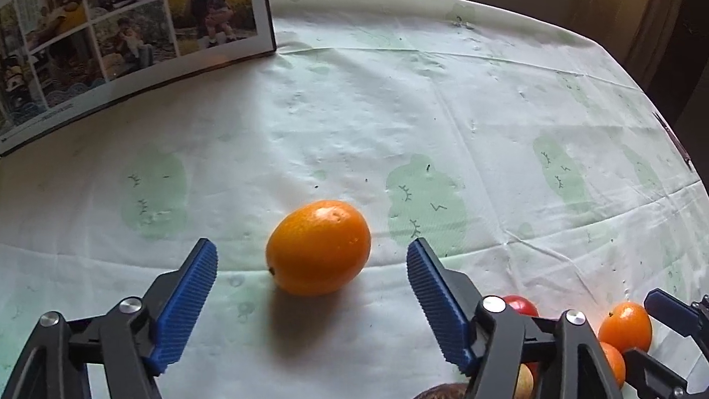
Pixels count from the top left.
Looking at the lone orange, how wide is it? -> 1.7 in.
What is the Euclidean distance between the lone orange seen at (318, 247) and the tablecloth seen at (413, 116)? -> 5.2 in.
Need the closer of the lone orange and the tablecloth to the camera. -> The lone orange.
Work out how far the photo board is from the camera's viewpoint. -> 7.4 in.
